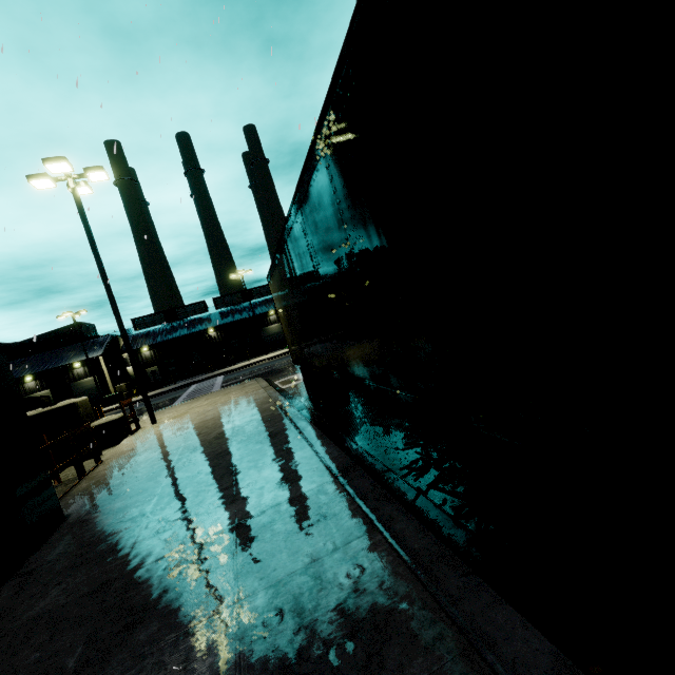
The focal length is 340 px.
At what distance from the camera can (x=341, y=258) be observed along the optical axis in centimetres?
381

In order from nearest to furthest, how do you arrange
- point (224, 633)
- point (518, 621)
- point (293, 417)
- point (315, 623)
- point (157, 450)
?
point (518, 621)
point (315, 623)
point (224, 633)
point (293, 417)
point (157, 450)

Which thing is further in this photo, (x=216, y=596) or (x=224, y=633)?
(x=216, y=596)

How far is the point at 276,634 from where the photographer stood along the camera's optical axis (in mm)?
2281

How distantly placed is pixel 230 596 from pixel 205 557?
80cm

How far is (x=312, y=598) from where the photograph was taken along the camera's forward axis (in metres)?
2.49

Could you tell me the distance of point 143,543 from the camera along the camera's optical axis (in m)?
4.06

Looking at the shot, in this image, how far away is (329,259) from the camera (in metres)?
4.21

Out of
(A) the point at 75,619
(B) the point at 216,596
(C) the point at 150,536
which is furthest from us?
(C) the point at 150,536

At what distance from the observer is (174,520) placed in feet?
14.5

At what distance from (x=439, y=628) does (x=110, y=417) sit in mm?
13569

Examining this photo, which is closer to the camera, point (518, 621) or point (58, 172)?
point (518, 621)

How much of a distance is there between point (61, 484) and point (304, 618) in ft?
31.5

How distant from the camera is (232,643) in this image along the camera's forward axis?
7.59 ft

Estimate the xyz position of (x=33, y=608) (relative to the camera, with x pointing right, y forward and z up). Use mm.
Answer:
(-3099, 3438, -2755)

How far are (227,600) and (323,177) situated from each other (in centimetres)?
398

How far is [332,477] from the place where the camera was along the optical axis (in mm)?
4289

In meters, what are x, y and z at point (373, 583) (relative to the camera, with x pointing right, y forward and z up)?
(0.26, 2.45, -1.79)

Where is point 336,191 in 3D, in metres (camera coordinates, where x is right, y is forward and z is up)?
(-0.01, 3.34, 1.45)

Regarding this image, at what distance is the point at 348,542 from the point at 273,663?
1.04 meters

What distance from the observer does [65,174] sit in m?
12.3

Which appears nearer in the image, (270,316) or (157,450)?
(157,450)

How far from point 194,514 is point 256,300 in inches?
2061
